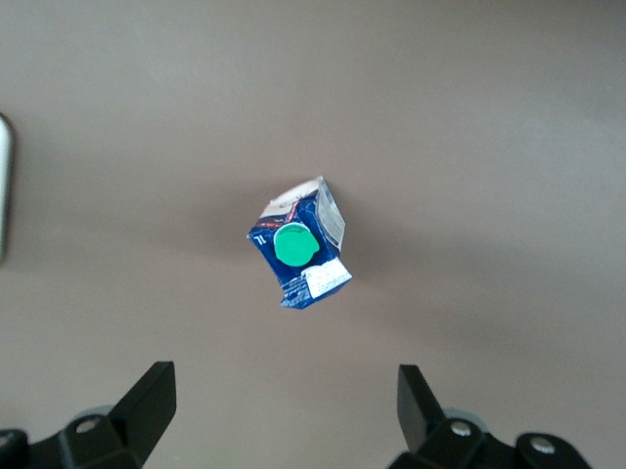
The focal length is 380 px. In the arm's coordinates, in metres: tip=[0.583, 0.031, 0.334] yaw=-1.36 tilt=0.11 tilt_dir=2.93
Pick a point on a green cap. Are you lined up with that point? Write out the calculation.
Green cap: pixel (296, 244)
Going straight down, the gripper lands at: (307, 273)
Gap right in the picture ≈ -0.008 m
Gap up in the picture ≈ 0.024 m
Picture right, in the arm's axes = (cos(yaw), sin(yaw)) = (cos(-1.36), sin(-1.36)) = (0.209, -0.978)
Picture up, in the arm's axes = (-sin(yaw), cos(yaw)) = (0.978, 0.209)
Move = gap right * picture right + gap up * picture up = -0.008 * (0.209, -0.978) + 0.024 * (0.978, 0.209) = (0.022, 0.013) m
Target = tip + move = (0.583, 0.031) + (0.022, 0.013) = (0.605, 0.044) m
Length of the move = sqrt(0.022^2 + 0.013^2) = 0.026 m
Lined up (within 0.02 m)? 0.026 >= 0.02, so no
